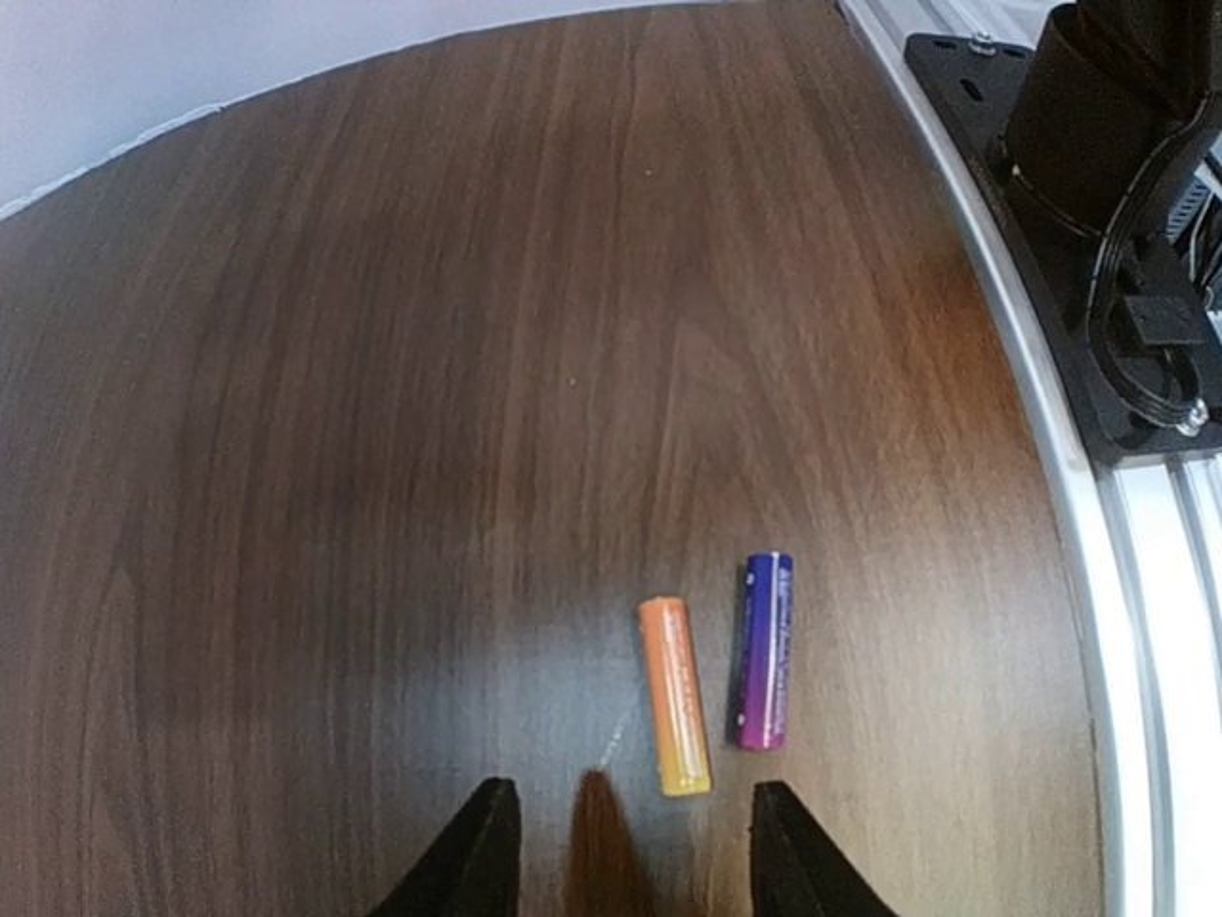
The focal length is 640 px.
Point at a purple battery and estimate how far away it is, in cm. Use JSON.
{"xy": [770, 572], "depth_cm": 13.8}
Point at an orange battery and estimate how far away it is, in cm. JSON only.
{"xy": [663, 616], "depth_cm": 13.8}
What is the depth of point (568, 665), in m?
0.14
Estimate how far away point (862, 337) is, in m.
0.17
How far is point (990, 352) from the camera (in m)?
0.16
